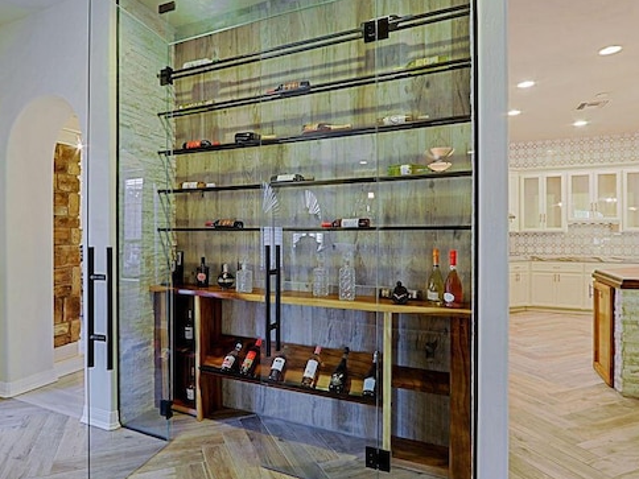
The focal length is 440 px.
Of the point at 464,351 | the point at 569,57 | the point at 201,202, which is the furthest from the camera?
the point at 569,57

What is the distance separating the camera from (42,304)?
150 inches

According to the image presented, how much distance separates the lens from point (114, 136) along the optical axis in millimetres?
3035

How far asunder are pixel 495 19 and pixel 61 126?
11.8 ft

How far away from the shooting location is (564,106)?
567 cm

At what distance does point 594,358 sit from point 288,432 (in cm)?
333

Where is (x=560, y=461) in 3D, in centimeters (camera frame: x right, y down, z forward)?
(144, 133, 280)

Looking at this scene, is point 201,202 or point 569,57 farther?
point 569,57

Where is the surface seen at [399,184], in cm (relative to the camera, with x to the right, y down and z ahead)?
(48, -34, 272)

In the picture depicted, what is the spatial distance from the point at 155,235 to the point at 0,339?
1795mm

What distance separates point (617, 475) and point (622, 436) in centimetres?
63

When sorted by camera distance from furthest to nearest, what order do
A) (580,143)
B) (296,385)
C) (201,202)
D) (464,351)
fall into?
(580,143) → (201,202) → (296,385) → (464,351)

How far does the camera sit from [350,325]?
2.91 metres

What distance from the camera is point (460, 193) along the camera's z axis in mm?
2535

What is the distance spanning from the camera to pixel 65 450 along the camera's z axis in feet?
8.81

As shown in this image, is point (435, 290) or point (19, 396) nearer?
point (435, 290)

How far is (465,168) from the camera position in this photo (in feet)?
8.18

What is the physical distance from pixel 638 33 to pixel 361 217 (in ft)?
9.09

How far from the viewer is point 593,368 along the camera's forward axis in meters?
4.58

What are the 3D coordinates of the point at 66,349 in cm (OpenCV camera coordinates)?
(-267, 115, 445)

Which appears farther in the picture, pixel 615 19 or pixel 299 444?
pixel 615 19

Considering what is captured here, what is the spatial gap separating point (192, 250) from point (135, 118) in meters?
1.06

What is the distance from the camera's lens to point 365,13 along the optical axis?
2.84 meters
